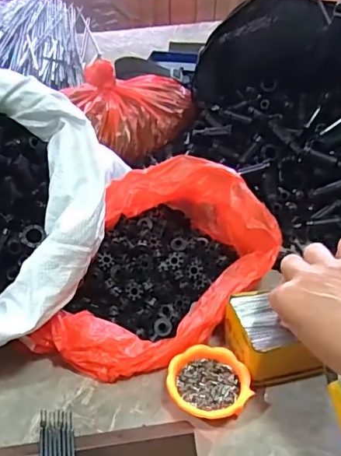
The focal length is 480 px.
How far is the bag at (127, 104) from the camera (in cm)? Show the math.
Endpoints: (91, 62), (169, 141)
Actual size ≈ 17.4 cm
Size in pixels = sqrt((169 - 91)^2 + (141 - 62)^2) = 111 px
Distance = focal length * actual size / size in pixels = 480 * 17.4 / 111 = 75.2 cm
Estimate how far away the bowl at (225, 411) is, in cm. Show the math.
Endpoints: (165, 382), (250, 382)
Actual size ≈ 8.2 cm
Size in pixels = 250 - 165 = 85 px
Distance = focal length * actual size / size in pixels = 480 * 8.2 / 85 = 46.3 cm
